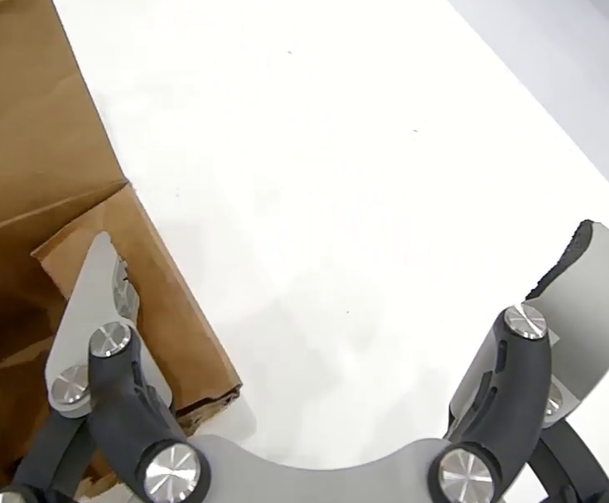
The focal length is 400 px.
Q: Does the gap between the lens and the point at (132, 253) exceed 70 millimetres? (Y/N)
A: Y.
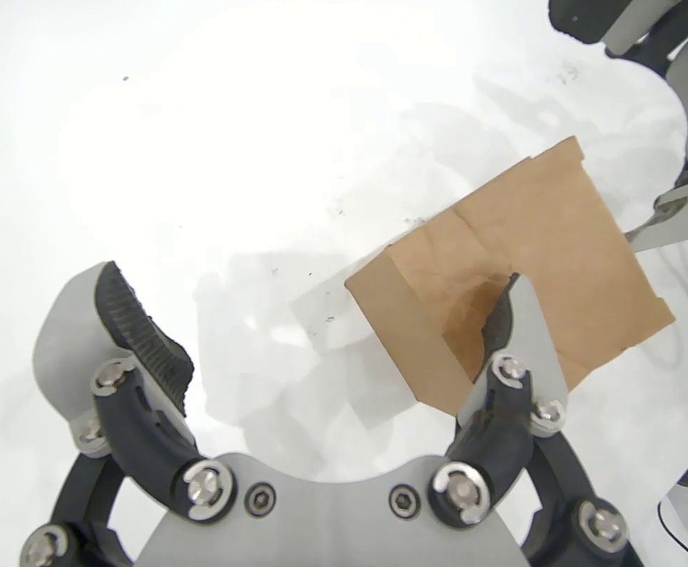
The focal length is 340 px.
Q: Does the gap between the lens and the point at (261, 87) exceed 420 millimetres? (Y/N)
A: N.
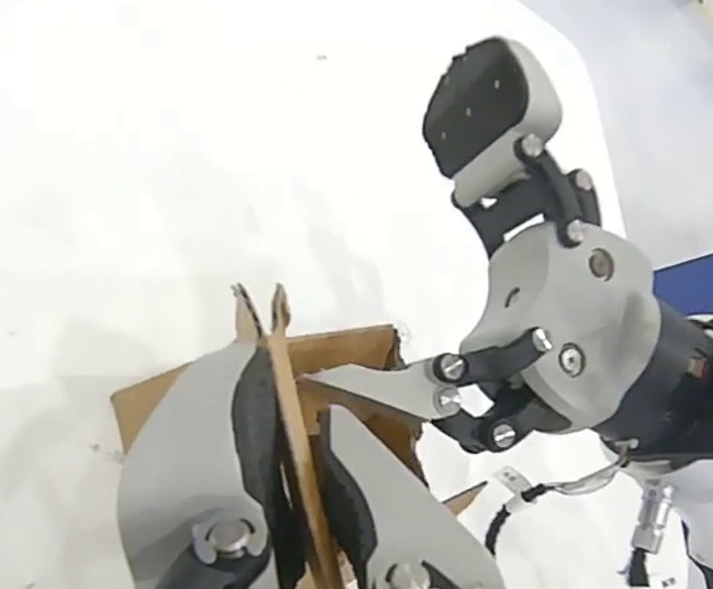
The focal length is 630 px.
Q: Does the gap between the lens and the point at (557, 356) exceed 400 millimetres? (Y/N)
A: N.
